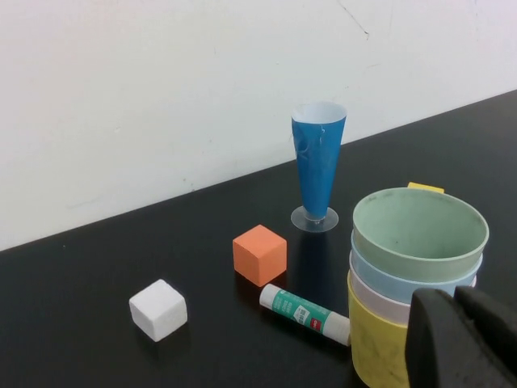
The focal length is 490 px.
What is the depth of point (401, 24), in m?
0.691
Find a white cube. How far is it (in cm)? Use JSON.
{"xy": [158, 307], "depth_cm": 40.2}
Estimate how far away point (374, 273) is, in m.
0.297
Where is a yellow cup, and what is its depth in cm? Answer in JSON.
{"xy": [377, 339], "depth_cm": 32.9}
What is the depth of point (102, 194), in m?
0.566
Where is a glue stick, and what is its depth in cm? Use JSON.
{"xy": [324, 321], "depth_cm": 39.0}
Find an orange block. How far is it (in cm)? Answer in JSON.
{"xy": [259, 250], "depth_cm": 44.0}
